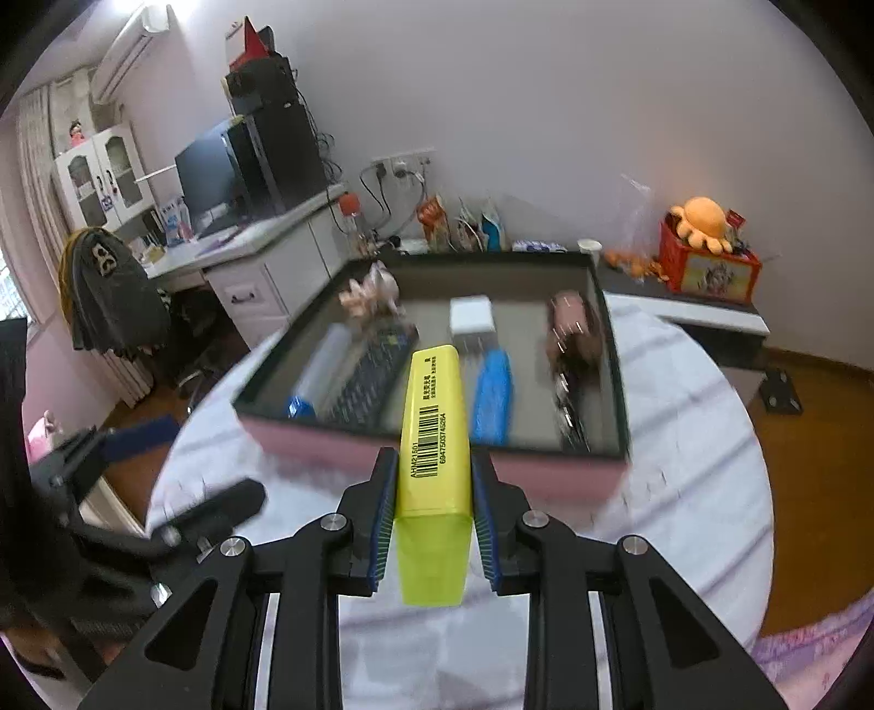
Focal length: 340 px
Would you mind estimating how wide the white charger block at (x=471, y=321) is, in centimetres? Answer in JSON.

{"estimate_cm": 3.9}

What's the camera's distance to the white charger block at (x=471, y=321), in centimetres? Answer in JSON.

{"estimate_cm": 29.6}

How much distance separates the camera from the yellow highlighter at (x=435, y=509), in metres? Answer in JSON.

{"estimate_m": 0.100}

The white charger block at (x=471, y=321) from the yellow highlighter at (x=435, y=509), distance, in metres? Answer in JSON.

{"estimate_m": 0.218}

